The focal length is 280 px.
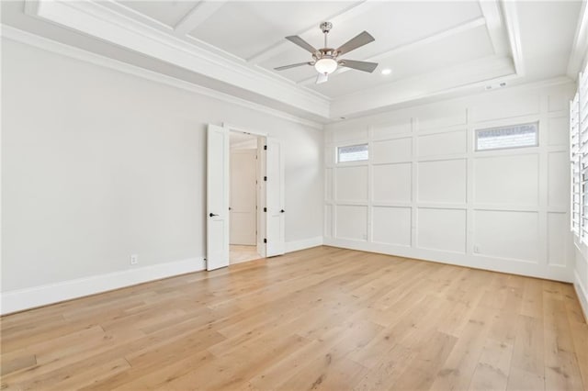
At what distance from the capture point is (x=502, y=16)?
303cm

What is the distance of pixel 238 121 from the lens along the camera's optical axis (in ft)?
16.8

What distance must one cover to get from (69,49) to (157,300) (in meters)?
3.14

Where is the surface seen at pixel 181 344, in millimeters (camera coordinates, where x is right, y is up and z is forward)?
(-947, -1257, 2346)

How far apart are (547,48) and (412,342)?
3.73 metres

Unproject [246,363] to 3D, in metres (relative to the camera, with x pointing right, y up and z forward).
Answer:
(-0.35, -1.26, 2.09)

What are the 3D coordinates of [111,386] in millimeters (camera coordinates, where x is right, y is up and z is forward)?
(-1196, -1256, 1827)

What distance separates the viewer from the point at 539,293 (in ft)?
11.8

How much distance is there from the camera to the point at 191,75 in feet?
13.3

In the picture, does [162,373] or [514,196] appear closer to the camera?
[162,373]

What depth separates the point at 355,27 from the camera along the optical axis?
3373mm

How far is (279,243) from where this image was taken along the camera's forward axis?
5.77m

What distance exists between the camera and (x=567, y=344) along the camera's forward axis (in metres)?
2.36

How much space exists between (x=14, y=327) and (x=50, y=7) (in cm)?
313

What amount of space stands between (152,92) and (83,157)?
1.29m

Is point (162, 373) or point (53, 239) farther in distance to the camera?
point (53, 239)

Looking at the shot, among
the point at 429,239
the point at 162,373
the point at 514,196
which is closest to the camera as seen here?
the point at 162,373

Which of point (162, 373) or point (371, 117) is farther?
point (371, 117)

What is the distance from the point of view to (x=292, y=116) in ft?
19.9

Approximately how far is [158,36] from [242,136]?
12.8ft

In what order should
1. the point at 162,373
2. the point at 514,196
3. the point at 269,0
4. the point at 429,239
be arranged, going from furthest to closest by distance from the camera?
the point at 429,239, the point at 514,196, the point at 269,0, the point at 162,373

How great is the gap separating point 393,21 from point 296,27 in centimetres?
114

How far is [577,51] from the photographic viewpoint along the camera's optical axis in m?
3.24
